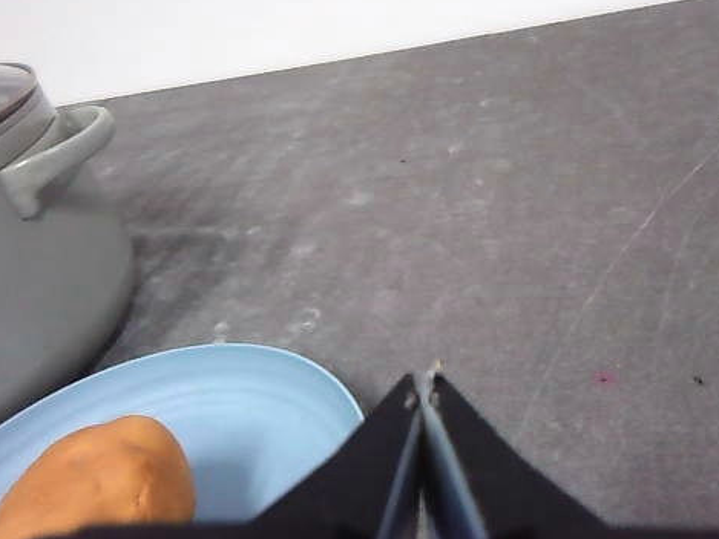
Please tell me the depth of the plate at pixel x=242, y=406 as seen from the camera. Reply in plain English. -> Looks like 326 millimeters.
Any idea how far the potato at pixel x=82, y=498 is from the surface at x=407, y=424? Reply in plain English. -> The distance is about 160 millimeters.
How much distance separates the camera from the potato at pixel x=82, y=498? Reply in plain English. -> Approximately 227 millimeters.
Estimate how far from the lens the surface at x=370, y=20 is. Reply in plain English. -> Maybe 735 millimeters.
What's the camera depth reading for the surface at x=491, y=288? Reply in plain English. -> 355 millimeters.
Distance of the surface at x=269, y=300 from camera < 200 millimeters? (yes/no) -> No.
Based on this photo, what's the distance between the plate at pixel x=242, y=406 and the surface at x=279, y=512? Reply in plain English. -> It's about 249 millimeters.
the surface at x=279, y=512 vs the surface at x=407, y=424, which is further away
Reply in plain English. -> The surface at x=407, y=424.
